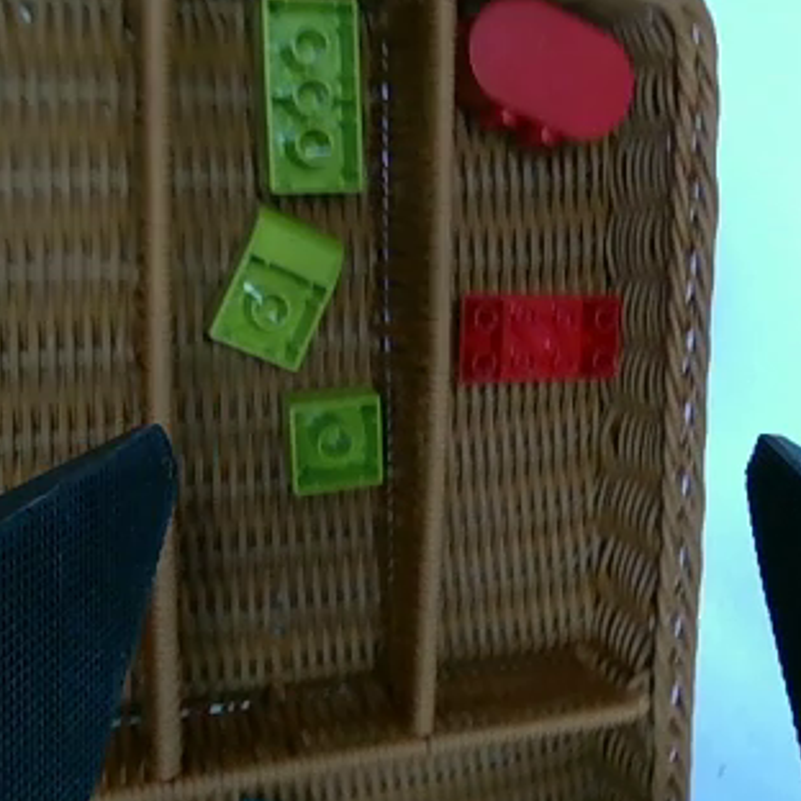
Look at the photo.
Q1. For a two-finger grasp, how wide is the lime-green brick @ column 281, row 288? No need to be exact.
A1. The breadth of the lime-green brick @ column 281, row 288 is about 3 centimetres.

Q2. Need depth of the lime-green brick @ column 281, row 288 from the camera. No need to be exact.
A2. The camera depth at the lime-green brick @ column 281, row 288 is 34 centimetres.

Q3. How long is the lime-green brick @ column 281, row 288 in reality? No need to be exact.
A3. Along its longest axis, the lime-green brick @ column 281, row 288 measures 5 centimetres.

